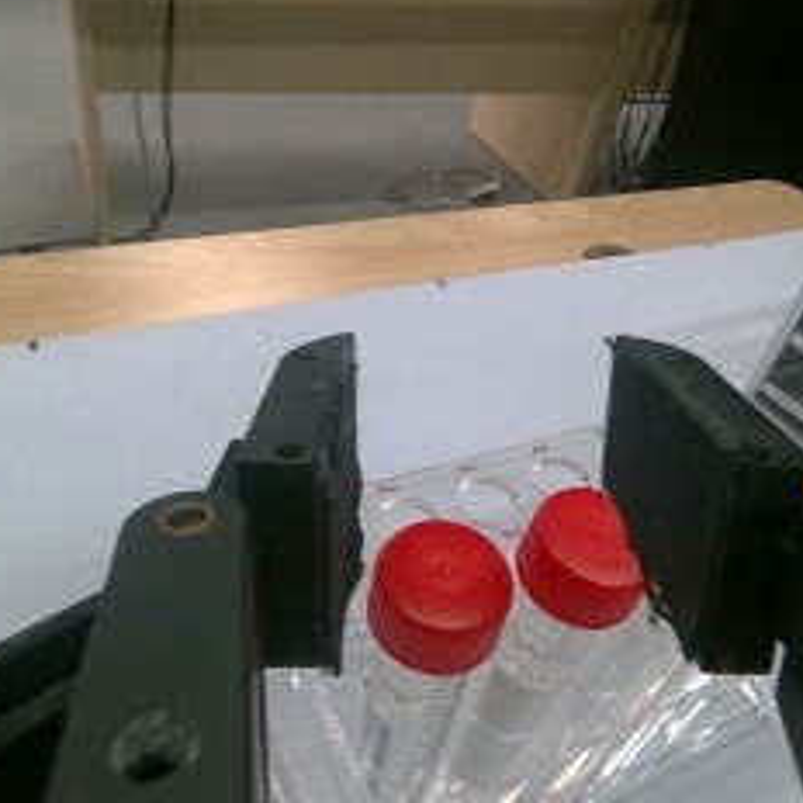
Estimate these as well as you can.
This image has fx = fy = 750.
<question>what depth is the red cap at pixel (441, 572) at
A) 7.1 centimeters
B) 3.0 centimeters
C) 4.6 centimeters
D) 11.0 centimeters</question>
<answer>D) 11.0 centimeters</answer>
